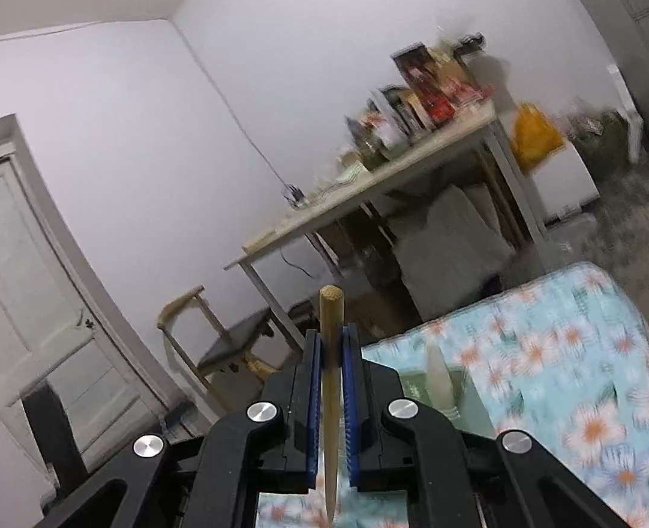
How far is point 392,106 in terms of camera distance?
1.476 meters

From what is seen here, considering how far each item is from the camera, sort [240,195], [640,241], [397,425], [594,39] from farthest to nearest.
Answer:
[240,195]
[594,39]
[640,241]
[397,425]

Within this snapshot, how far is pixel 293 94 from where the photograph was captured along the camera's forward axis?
7.937 ft

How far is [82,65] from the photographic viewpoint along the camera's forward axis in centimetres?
174.0

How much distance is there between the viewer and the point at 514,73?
1.743m

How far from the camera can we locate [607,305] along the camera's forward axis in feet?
1.241

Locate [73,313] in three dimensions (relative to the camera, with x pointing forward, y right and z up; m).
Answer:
(1.579, -1.295, -0.266)

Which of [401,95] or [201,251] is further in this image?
[201,251]

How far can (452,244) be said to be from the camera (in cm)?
157.6

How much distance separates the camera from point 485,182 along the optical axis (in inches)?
63.06

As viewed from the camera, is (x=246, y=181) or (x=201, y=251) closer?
(x=201, y=251)

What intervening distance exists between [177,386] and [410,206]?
156.1 cm

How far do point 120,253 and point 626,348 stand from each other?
1.928m

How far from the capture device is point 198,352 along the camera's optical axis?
1.790 metres

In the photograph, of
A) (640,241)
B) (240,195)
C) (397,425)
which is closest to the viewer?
(397,425)

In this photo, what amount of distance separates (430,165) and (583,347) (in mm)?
783

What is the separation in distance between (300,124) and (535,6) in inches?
70.74

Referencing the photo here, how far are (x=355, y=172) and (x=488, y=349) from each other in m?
1.360

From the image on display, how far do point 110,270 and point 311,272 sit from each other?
136.9cm

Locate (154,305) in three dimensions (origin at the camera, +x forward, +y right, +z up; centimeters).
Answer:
(171.5, -85.4, -21.3)

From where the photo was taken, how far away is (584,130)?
1.488 meters

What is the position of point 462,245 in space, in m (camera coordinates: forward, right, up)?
(1.575, 0.619, 0.080)
